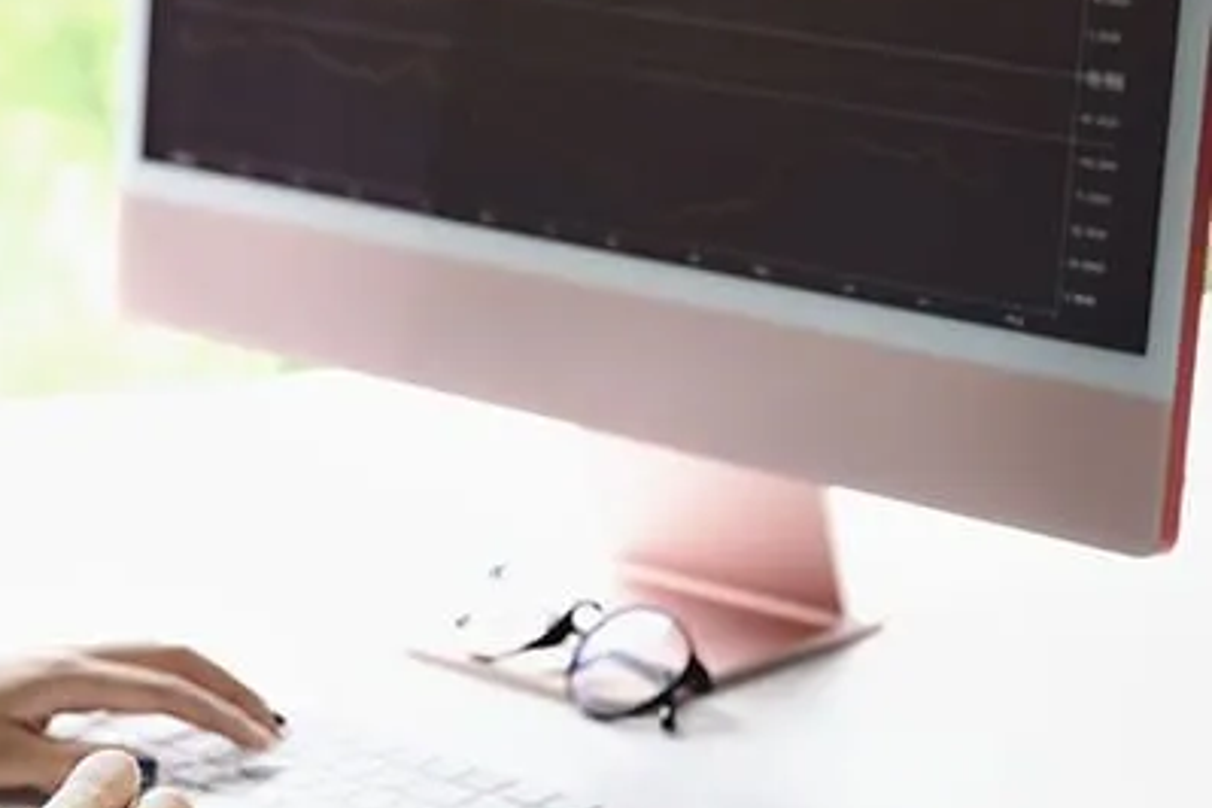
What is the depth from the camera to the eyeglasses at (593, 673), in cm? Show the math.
Edge pixels: (455, 632), (709, 674)
Actual span across the view ≈ 10.6 cm
Apparent span = √((709 - 455)² + (674 - 632)²) = 257 px
Focal length ≈ 5010 px
Depth = focal length × actual span / apparent span = 5010 × 10.6 / 257 = 206.6 cm
